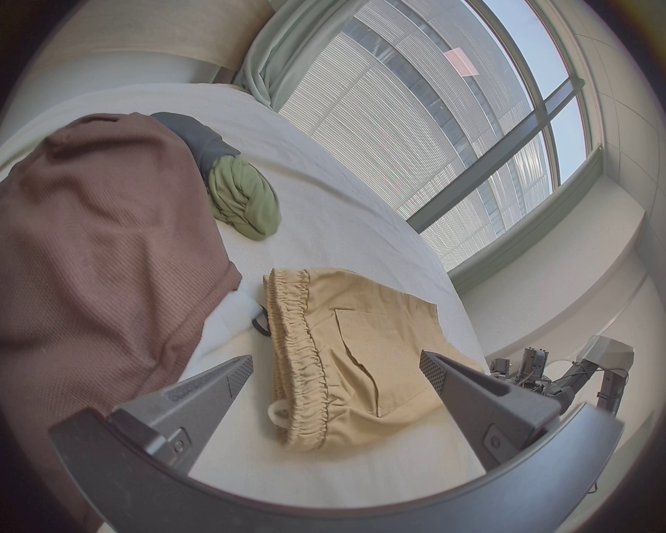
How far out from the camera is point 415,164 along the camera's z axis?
3.666 feet

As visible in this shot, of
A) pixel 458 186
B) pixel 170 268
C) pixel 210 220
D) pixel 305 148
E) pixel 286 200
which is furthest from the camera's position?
pixel 458 186

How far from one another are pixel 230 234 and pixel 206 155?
0.104 meters

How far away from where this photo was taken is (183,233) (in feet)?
0.382

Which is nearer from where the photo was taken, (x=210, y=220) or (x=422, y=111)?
(x=210, y=220)

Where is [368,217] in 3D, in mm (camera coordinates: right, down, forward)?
(120, -165, 582)

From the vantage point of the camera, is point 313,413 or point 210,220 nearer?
point 313,413

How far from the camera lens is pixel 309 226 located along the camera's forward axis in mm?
314

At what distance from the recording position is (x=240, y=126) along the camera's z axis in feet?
1.193

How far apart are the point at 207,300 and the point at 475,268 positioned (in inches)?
80.06

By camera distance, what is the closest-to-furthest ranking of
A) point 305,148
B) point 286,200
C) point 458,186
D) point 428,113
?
point 286,200 → point 305,148 → point 428,113 → point 458,186

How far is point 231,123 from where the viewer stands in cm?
34.0

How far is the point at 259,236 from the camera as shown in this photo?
0.705 feet

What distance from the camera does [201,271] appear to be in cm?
11.6

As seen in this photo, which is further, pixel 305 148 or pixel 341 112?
pixel 341 112

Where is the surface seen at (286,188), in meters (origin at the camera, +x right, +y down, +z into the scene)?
(-0.093, -0.159, 0.337)

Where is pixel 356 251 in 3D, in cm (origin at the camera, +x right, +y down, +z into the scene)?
(5.0, -3.2, 37.6)

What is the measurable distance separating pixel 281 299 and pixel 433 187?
5.062ft

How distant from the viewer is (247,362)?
8.2cm

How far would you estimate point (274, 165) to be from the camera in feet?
1.133

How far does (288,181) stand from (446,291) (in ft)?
3.002

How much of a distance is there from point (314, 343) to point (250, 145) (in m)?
0.419

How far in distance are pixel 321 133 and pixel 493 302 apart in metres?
2.165
